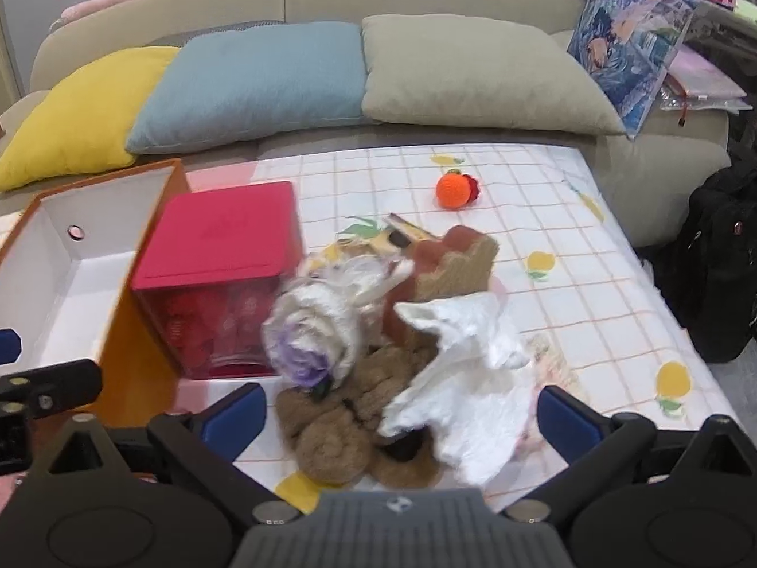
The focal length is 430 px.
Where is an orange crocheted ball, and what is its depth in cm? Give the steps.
Position in the image: (452, 190)
Opposite edges: (453, 172), (453, 209)
Size in pixels = 209 - 172 = 37 px
Actual size: about 4.5 cm
Depth = focal length * actual size / size in pixels = 430 * 4.5 / 37 = 52.3 cm
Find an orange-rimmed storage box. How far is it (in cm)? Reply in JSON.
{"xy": [54, 284], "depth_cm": 40.2}
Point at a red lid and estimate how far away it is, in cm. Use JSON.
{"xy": [229, 234], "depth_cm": 30.3}
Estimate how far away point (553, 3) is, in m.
1.11
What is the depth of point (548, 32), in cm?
115.9
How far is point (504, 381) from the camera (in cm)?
27.6
